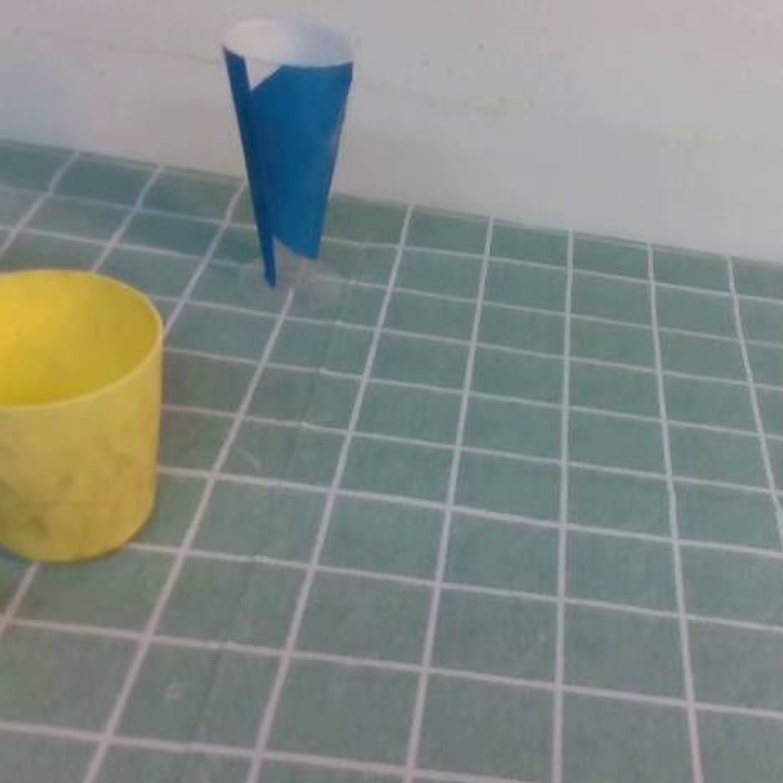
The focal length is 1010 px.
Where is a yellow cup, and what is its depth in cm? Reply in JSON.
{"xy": [71, 413], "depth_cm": 32.8}
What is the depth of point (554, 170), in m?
0.630
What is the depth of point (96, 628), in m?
0.368
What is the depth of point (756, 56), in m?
0.582
